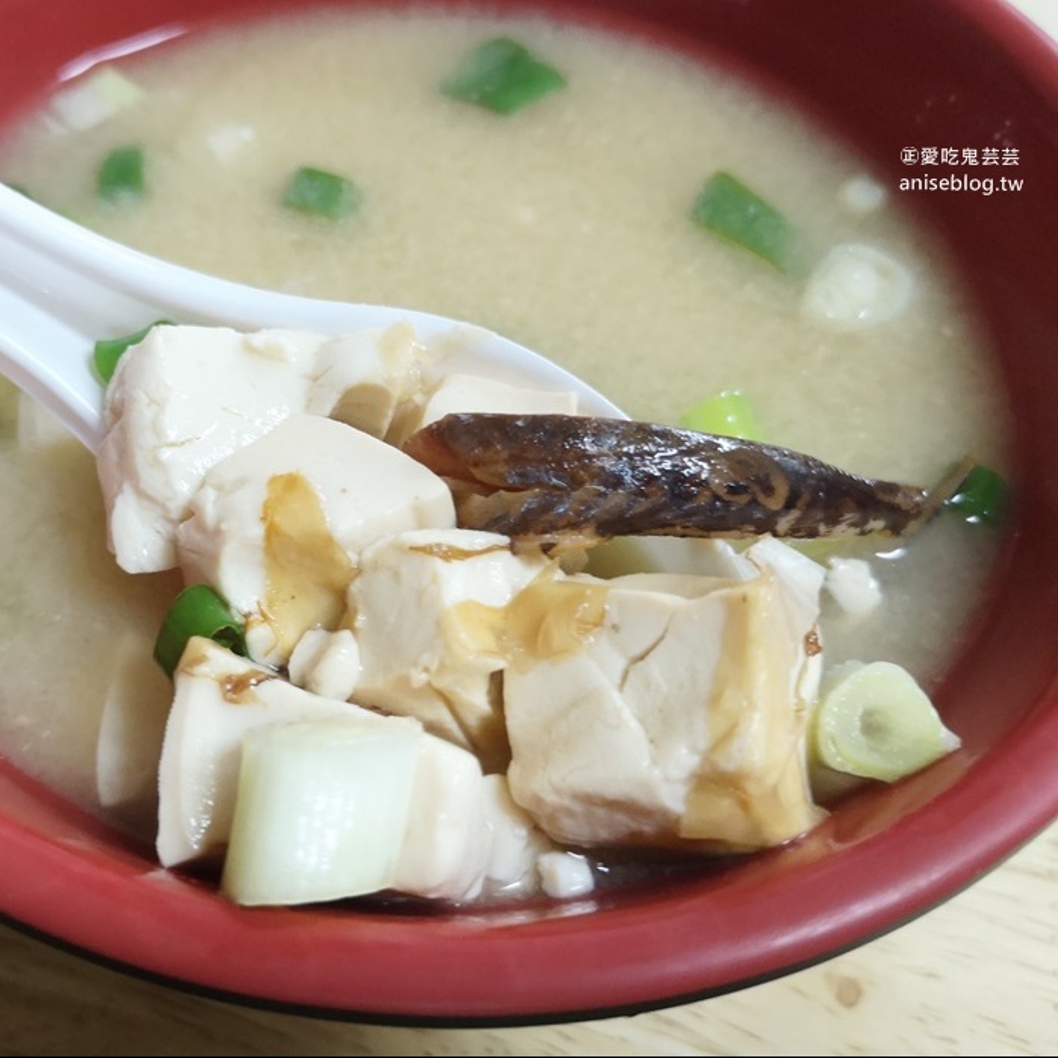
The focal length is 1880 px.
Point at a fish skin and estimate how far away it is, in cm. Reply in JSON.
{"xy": [650, 482], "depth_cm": 16.6}
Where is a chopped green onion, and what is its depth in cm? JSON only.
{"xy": [878, 722], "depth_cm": 17.8}
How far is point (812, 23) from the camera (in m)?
0.226
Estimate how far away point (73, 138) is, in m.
0.236
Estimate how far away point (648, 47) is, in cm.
24.0
